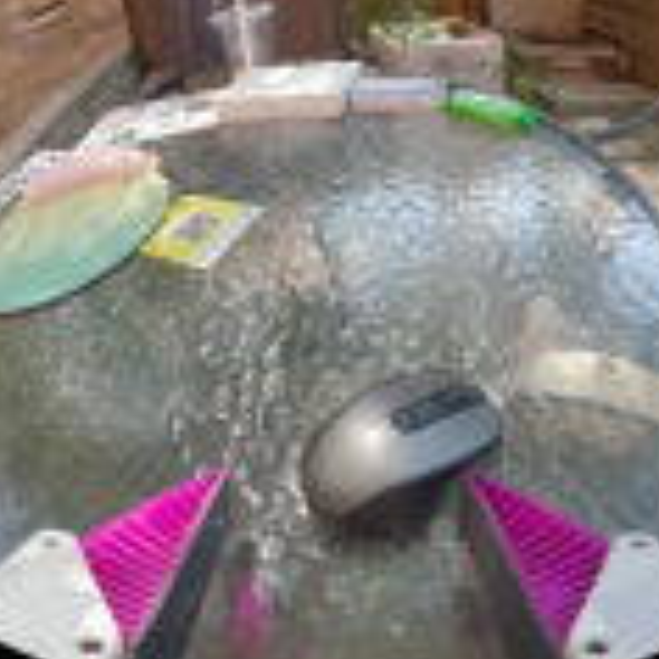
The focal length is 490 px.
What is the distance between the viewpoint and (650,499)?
7.31 inches

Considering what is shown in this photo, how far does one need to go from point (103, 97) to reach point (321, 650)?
9.035 ft

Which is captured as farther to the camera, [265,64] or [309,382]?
[265,64]

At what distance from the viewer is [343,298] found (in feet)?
0.998

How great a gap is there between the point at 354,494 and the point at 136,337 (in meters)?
0.185

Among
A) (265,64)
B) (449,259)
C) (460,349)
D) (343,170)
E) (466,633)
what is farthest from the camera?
(265,64)

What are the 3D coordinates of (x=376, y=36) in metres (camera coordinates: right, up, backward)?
(0.181, 1.138, -1.654)

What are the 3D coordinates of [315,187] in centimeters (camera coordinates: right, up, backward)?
(-1.2, 12.0, -40.1)

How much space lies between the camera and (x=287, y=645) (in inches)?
6.59

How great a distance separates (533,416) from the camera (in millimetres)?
231

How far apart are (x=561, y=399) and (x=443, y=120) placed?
34.6 centimetres

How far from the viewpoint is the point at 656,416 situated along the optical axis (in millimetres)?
216

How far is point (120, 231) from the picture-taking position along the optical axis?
1.274 feet

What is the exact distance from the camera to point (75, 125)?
1.936m

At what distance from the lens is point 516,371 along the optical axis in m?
0.251

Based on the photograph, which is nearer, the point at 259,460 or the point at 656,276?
the point at 259,460

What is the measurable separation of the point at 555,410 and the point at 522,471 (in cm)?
4.1

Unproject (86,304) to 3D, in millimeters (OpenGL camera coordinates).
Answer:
(-180, 17, -331)

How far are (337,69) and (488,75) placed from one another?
1.377m

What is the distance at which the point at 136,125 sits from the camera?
1.897 feet

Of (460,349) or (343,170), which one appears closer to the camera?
(460,349)

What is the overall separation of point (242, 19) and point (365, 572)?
0.631 m

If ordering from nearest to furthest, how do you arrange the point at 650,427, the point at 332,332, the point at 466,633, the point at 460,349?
the point at 466,633 < the point at 650,427 < the point at 460,349 < the point at 332,332
